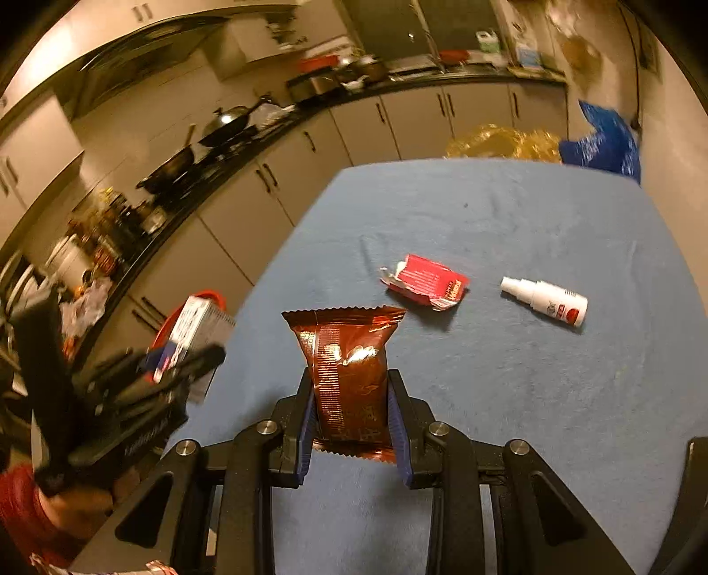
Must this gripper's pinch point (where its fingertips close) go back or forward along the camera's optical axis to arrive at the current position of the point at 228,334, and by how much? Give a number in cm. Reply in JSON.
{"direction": "forward", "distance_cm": 7.3}

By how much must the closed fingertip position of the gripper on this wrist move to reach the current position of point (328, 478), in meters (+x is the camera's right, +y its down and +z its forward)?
(-0.019, 0.119, 0.077)

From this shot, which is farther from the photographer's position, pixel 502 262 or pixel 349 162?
pixel 349 162

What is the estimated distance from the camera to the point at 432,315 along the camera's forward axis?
28.0 centimetres

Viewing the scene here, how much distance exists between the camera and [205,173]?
104.1 cm

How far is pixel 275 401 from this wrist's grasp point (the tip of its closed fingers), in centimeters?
18.1

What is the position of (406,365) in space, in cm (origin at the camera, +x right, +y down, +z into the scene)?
(5.6, 5.8, 25.5)

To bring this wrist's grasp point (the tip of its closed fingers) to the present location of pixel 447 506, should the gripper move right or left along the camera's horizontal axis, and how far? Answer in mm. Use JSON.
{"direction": "right", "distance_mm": 22}

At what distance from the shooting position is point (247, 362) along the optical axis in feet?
1.060

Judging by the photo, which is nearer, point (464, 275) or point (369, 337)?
point (369, 337)

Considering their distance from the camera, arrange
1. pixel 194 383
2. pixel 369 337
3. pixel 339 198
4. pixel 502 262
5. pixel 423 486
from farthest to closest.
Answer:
pixel 339 198 > pixel 502 262 > pixel 194 383 > pixel 369 337 > pixel 423 486

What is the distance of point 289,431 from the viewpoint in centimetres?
8.0

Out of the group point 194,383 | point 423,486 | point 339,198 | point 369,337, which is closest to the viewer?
point 423,486

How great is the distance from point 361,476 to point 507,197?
1.409 ft

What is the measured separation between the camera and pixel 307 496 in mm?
200

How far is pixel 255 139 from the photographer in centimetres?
116.5

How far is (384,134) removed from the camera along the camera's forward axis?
144.1 cm

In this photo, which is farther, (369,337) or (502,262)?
(502,262)

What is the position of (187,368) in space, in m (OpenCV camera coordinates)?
(-0.114, 0.045, 0.164)

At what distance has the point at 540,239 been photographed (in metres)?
0.286

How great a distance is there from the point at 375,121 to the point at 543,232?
150.3 centimetres

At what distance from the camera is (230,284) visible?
3.452 feet

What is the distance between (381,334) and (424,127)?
1.648m

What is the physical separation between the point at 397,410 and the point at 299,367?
0.705 ft

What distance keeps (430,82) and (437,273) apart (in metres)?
1.438

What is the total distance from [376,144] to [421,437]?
5.949ft

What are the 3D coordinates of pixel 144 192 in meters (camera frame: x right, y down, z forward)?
(-1.064, -0.588, 1.023)
